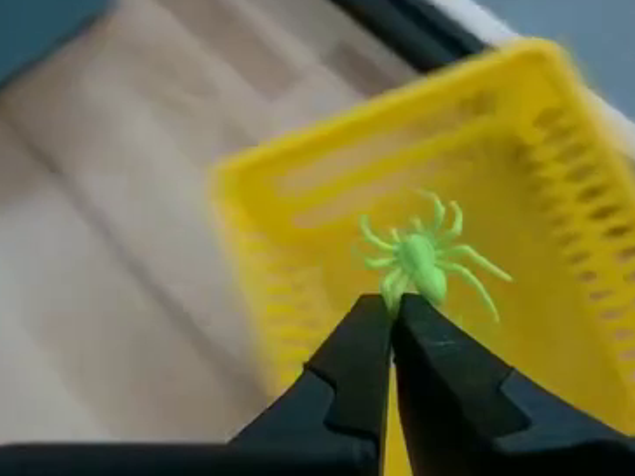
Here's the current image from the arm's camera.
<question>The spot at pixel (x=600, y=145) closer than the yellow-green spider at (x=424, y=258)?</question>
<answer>No</answer>
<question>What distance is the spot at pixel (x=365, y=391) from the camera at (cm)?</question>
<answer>The spot at pixel (x=365, y=391) sits 7 cm from the camera.</answer>
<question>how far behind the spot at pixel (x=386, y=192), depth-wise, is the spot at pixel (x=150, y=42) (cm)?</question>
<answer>From the camera, the spot at pixel (x=150, y=42) is more distant than the spot at pixel (x=386, y=192) by 5 cm.</answer>
